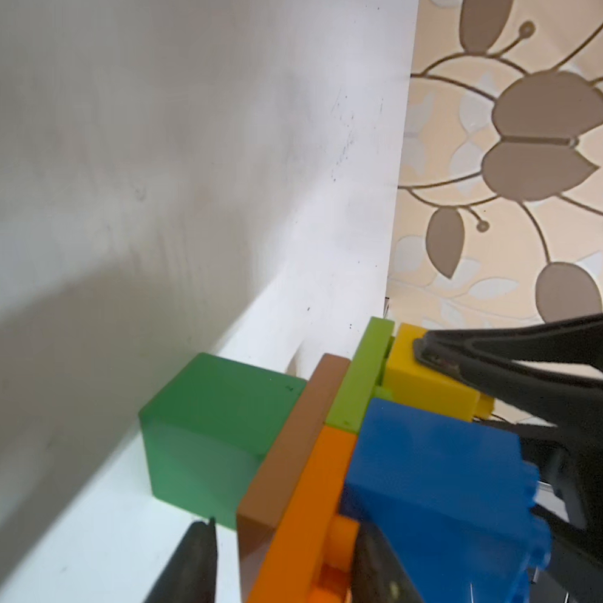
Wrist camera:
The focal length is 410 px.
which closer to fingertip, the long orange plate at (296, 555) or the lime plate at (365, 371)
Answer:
long orange plate
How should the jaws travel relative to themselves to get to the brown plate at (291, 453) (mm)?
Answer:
2 right, then 13 up, then 13 forward
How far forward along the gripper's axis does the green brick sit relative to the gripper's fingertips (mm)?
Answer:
22
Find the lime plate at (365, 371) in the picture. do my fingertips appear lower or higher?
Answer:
lower
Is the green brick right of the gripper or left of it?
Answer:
left
